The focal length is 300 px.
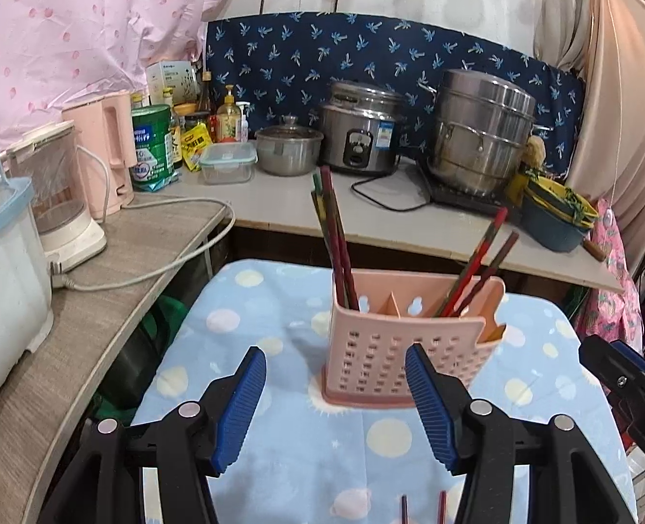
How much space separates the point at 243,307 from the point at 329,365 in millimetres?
191

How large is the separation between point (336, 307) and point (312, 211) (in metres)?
0.410

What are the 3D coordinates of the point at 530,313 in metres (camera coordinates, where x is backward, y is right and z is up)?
(-0.460, 0.391, -0.094)

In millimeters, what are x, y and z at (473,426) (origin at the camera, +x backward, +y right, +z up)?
(-66, 41, -46)

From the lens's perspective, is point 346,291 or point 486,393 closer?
point 346,291

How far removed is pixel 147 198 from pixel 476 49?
109.8 cm

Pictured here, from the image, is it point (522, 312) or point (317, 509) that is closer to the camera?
point (317, 509)

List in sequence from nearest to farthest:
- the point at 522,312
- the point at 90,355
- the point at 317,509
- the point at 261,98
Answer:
1. the point at 317,509
2. the point at 90,355
3. the point at 522,312
4. the point at 261,98

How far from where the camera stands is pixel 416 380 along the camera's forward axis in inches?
4.09

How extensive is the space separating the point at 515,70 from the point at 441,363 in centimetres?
108.7

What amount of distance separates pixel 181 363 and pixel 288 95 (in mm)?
983

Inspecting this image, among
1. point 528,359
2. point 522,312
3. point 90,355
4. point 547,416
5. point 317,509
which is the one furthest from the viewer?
point 522,312

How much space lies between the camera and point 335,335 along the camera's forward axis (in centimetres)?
25.7

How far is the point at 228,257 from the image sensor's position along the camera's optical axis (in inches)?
29.08

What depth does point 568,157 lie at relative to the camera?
77.1 centimetres

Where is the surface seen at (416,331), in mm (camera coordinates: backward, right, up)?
(-240, 80, -58)

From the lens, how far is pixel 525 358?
369 mm

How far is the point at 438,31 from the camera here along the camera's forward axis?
2.394 feet

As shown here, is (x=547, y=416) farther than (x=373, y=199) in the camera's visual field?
No

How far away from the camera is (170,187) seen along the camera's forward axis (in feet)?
2.239

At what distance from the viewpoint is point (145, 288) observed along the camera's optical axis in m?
0.347

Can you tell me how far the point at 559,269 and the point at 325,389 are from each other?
0.623m

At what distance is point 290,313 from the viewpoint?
428 mm
